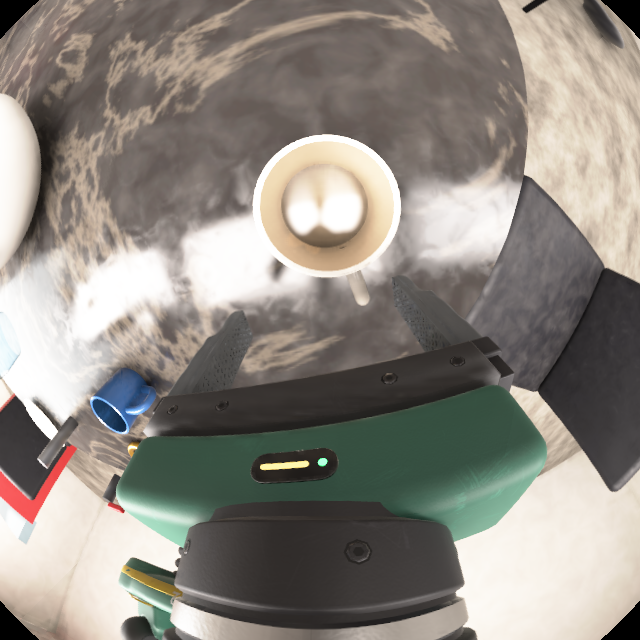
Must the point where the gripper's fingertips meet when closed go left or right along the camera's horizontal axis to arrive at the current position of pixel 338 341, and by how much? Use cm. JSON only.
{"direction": "right", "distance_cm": 2.1}

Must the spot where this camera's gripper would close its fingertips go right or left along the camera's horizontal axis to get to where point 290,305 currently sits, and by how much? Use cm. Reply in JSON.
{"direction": "left", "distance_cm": 3.0}

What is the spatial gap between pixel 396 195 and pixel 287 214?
0.11 m

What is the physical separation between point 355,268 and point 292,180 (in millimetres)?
112

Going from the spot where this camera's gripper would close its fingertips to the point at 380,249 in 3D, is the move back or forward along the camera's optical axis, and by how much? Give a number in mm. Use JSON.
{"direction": "back", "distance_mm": 33}

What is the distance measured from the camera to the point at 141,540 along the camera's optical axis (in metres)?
2.18

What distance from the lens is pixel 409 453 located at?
0.04 m

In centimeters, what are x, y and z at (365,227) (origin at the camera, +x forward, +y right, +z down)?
(20.9, 3.9, -8.0)

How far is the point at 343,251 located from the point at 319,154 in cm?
8.0

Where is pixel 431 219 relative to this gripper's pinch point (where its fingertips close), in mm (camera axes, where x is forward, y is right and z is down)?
(37, 110, -90)

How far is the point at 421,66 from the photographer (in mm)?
149

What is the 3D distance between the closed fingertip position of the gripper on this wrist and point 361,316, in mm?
93

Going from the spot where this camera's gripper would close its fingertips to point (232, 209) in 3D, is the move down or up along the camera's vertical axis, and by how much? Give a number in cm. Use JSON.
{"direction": "up", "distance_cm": 9.6}

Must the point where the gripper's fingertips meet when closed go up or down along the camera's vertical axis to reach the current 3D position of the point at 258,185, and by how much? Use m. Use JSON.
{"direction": "up", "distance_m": 0.071}

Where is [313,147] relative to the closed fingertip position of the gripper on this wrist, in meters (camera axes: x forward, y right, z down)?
(-0.048, -0.003, -0.101)

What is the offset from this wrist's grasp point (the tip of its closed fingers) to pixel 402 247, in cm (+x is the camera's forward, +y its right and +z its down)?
(5.0, 8.1, -6.2)

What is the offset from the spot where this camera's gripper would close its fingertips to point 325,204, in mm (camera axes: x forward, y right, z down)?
(27, 6, -94)

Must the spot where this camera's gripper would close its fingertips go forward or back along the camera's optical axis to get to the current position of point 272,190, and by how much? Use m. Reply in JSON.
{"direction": "back", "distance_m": 0.021}

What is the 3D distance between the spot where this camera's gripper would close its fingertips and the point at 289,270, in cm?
7.8

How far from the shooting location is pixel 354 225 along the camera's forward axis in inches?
8.71
